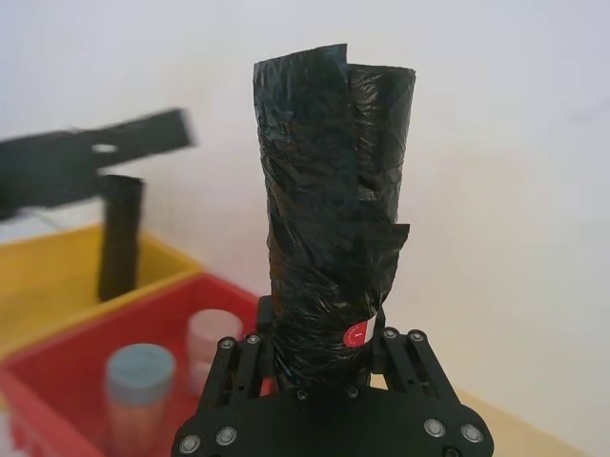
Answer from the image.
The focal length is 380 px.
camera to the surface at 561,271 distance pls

12.4 inches

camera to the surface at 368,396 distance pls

4.5 inches

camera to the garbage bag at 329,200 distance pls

3.9 inches

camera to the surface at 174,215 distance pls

20.0 inches

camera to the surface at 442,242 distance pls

13.9 inches

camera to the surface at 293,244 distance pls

4.3 inches

